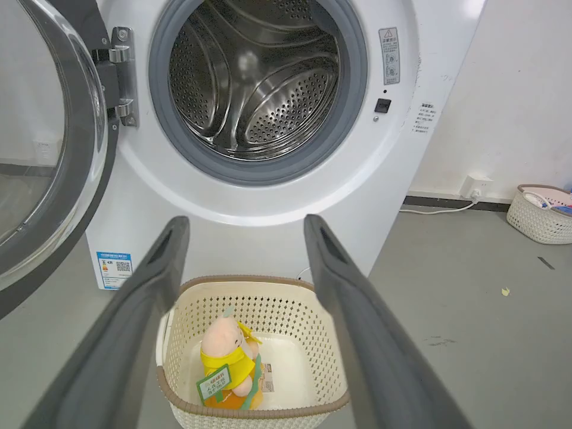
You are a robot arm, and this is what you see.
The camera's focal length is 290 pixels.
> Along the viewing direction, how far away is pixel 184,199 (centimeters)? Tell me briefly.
Pixel 184,199 appears at a camera distance of 53.1 cm.
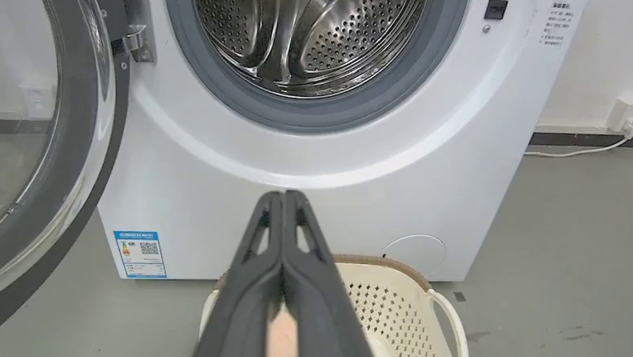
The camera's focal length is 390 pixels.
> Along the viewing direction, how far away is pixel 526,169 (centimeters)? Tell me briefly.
Pixel 526,169 appears at a camera distance of 109.8 cm.
